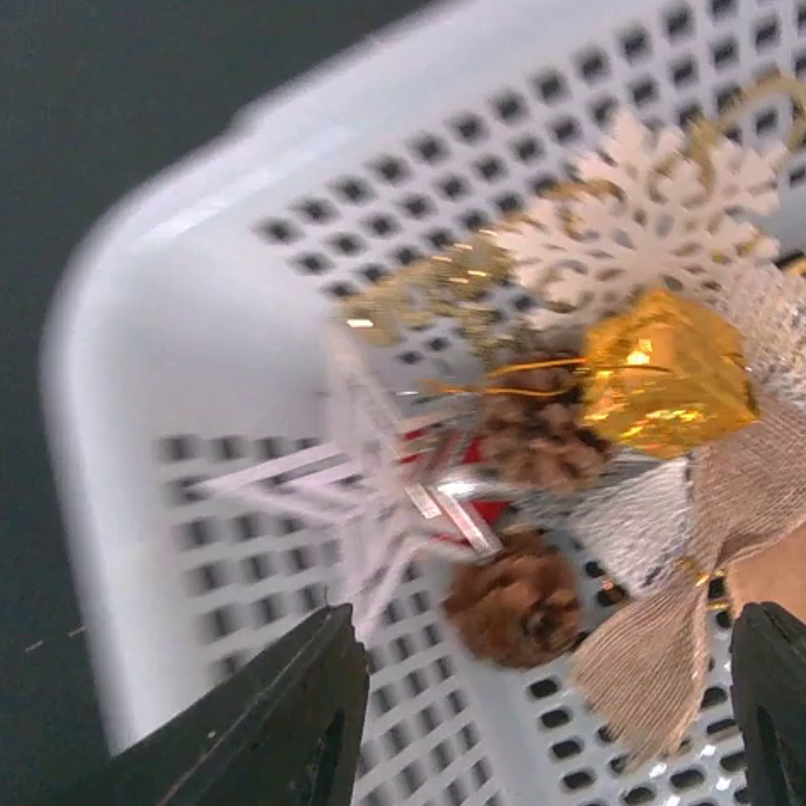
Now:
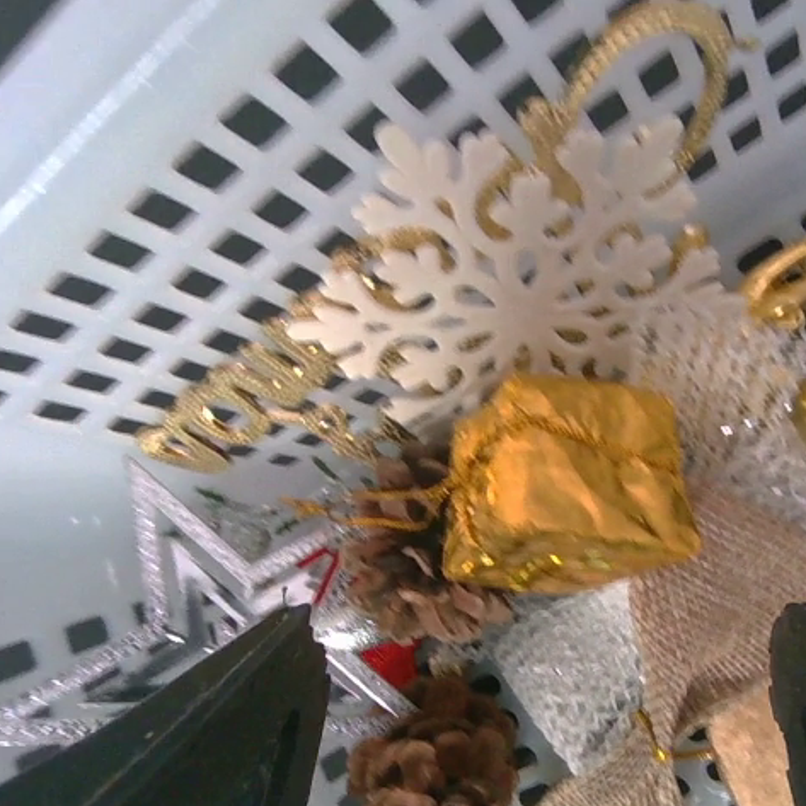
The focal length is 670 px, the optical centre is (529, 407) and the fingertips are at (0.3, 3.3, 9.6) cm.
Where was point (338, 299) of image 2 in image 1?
[539, 221]
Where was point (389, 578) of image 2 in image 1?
[519, 434]
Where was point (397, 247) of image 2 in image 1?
[592, 193]
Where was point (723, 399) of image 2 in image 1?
[771, 339]
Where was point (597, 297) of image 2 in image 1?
[698, 258]
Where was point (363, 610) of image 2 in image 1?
[488, 461]
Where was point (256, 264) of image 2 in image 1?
[496, 185]
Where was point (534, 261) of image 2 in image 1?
[670, 222]
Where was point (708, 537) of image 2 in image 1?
[760, 419]
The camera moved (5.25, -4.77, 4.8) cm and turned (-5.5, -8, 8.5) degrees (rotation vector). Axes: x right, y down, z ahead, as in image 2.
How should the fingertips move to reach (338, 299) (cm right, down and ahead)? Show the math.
Match in image 1: (539, 221)
Lens distortion: small
Without the rotation = (539, 221) rotated by (5.5, 8, -8.5) degrees = (601, 141)
Disparity in x = 601 - 338 = 263 px
Pixels from centre = 601 - 529 = 72 px
Depth = (focal length * move right - pixels from centre * move ahead) / disparity = (670 * 5.25 - 72 * 4.8) / 263 = (3517.5 - 345.6) / 263 = 3171.9 / 263 = 12.1 cm
Right of the camera = (x - centre x) * depth / focal length = (338 - 529) * 12.1 / 670 = -3.4 cm
Down from the camera = (y - centre y) * depth / focal length = (299 - 407) * 12.1 / 670 = -2.0 cm
Offset = (right, down, depth) - fingertips = (-3.4, -2.0, 12.1) - (0.3, 3.3, 9.6) = (-3.7, -5.3, 2.5) cm
Would closing now pinch that exact spot? no
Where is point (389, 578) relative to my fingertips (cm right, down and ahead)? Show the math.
Match in image 1: (519, 434)
Lens distortion: small
Without the rotation = (519, 434) rotated by (5.5, 8, -8.5) degrees = (612, 364)
Disparity in x = 612 - 389 = 223 px
Pixels from centre = 612 - 529 = 83 px
Depth = (focal length * move right - pixels from centre * move ahead) / disparity = (670 * 5.25 - 83 * 4.8) / 223 = (3517.5 - 398.4) / 223 = 3119.1 / 223 = 14.0 cm
Right of the camera = (x - centre x) * depth / focal length = (389 - 529) * 14.0 / 670 = -2.9 cm
Down from the camera = (y - centre y) * depth / focal length = (578 - 407) * 14.0 / 670 = 3.6 cm
Offset = (right, down, depth) - fingertips = (-2.9, 3.6, 14.0) - (0.3, 3.3, 9.6) = (-3.2, 0.3, 4.4) cm
Would closing now pinch that exact spot? no
